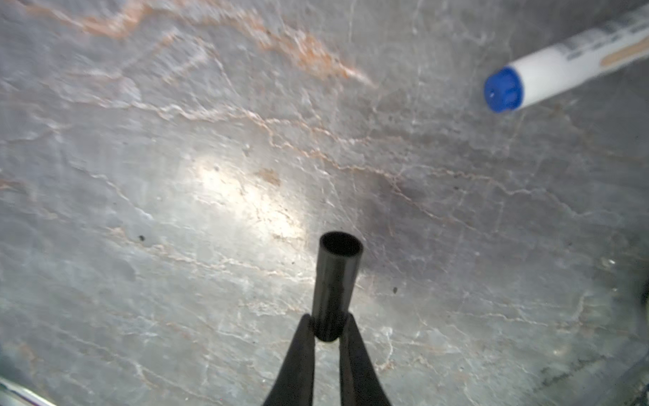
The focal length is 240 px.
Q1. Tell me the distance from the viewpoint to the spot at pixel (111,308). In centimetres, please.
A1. The spot at pixel (111,308) sits about 14.7 cm away.

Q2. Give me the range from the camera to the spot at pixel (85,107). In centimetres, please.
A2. 10.8 cm.

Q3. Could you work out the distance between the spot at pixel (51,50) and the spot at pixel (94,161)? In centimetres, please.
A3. That's roughly 4.6 cm.

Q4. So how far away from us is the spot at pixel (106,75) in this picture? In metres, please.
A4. It's 0.102 m away.

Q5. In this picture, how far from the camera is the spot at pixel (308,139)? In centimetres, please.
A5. 9.9 cm.

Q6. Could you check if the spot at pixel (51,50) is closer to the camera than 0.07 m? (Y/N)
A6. N

